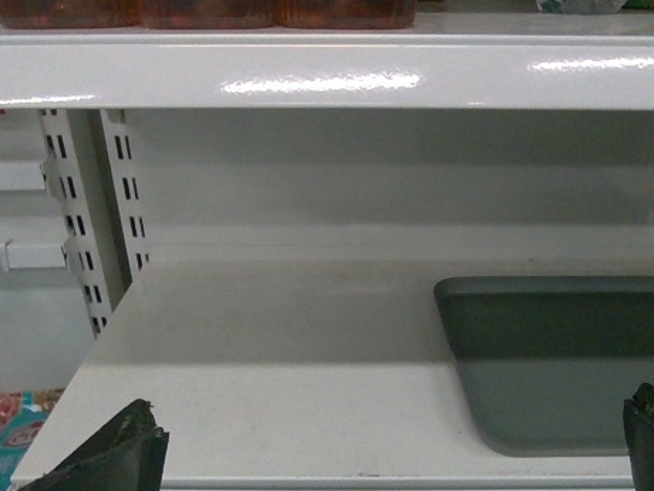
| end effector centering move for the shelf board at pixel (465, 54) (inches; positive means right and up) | (1.8, 1.1) |
